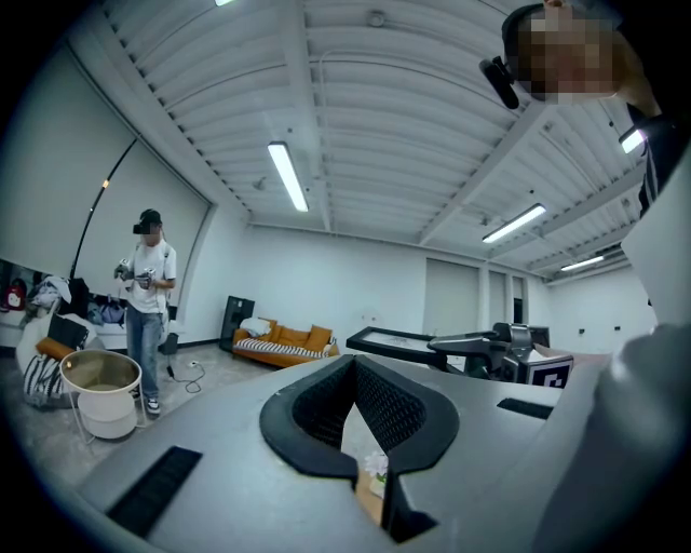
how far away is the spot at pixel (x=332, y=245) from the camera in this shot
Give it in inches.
130.2 inches.
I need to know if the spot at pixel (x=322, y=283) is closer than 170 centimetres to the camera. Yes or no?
No.
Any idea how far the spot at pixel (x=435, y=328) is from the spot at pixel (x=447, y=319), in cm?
35.6 centimetres.
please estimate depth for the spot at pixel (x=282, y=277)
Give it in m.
3.152 metres.
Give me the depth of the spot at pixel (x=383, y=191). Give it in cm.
218.8 centimetres.
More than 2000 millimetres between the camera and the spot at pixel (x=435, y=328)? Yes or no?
Yes.
